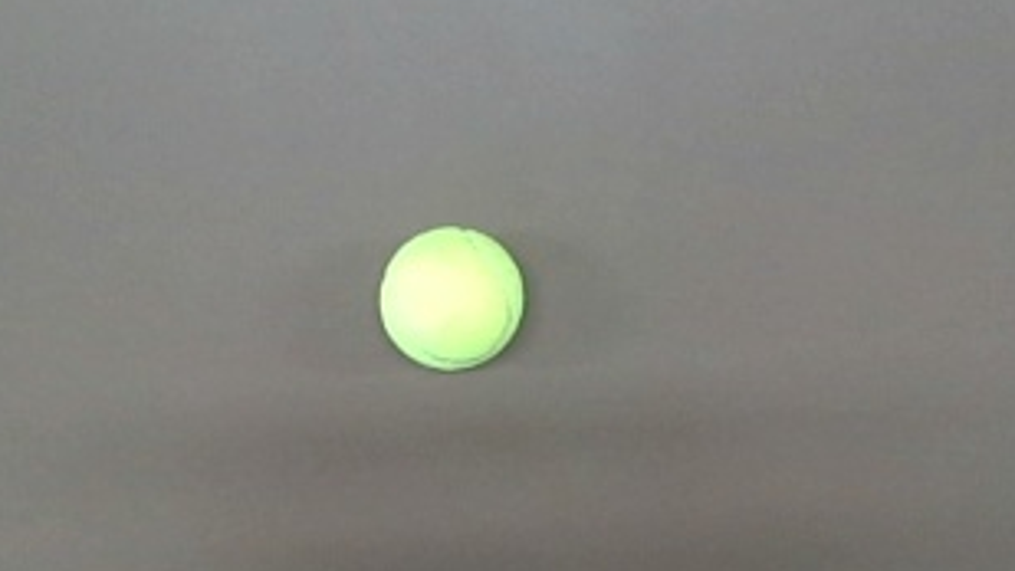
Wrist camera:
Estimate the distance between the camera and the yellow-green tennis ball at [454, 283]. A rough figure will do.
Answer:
~57 centimeters
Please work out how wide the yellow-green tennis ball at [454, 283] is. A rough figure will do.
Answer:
~6 centimeters
